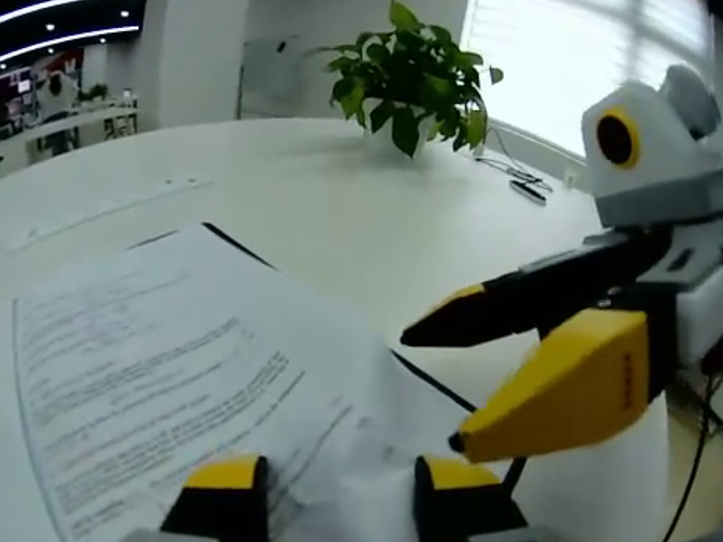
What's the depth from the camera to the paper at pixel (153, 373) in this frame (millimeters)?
133 millimeters

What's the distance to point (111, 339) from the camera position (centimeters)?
14 centimeters

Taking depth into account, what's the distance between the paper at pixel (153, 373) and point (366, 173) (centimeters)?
48 centimeters

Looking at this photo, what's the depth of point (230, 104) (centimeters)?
253 centimeters

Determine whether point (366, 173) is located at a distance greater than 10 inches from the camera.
yes

